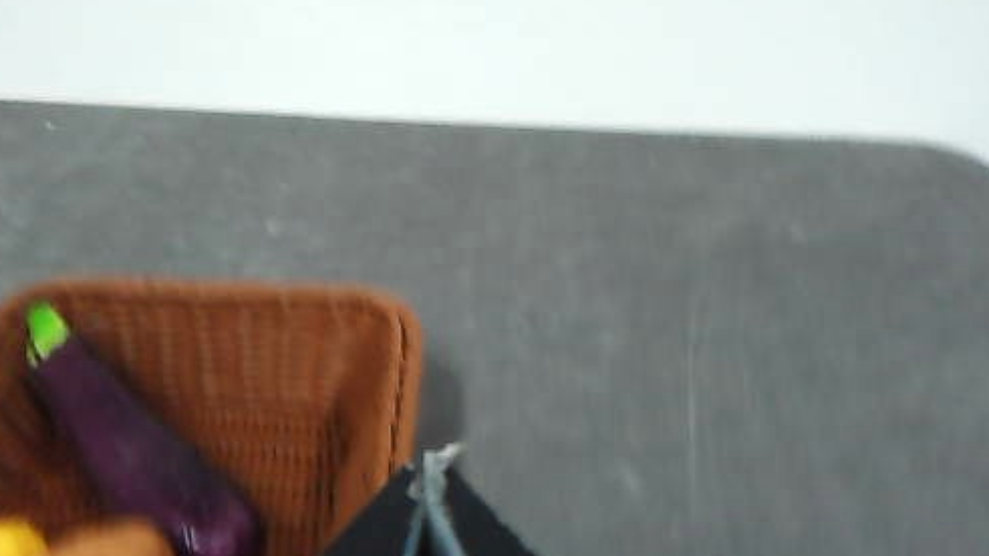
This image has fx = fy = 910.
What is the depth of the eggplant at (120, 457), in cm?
34.0
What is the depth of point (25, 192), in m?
0.63
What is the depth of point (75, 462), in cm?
36.8
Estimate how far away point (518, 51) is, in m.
0.71
